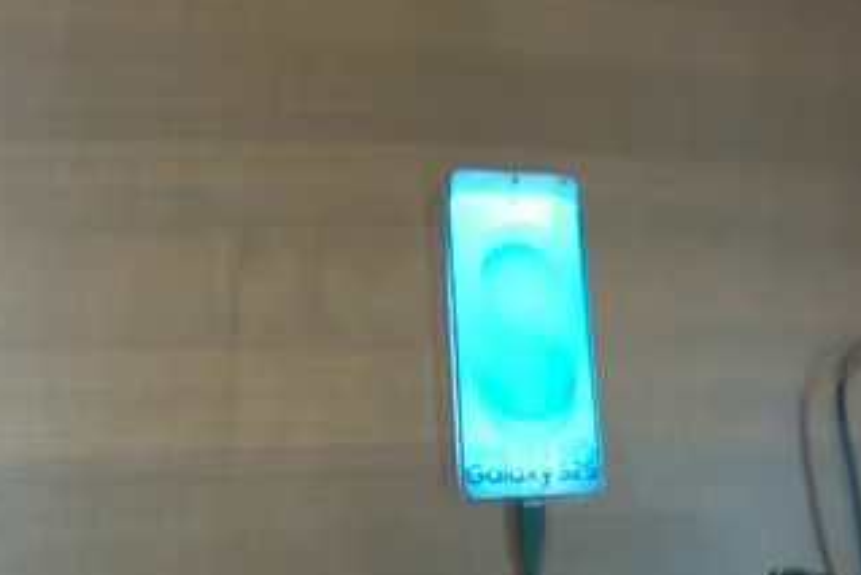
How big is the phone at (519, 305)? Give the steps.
Real size ~ 15.7 cm
Opposite edges: (511, 173), (532, 499)
Size in the image = sqrt((532 - 511)**2 + (499 - 173)**2) = 327 px
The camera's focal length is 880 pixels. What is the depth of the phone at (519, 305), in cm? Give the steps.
Depth = focal length * real size / size in the image = 880 * 15.7 / 327 = 42.3 cm
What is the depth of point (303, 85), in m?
0.416
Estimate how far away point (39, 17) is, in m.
0.390
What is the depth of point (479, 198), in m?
0.417
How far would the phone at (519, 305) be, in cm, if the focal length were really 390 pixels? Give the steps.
Depth = focal length * real size / size in the image = 390 * 15.7 / 327 = 18.7 cm
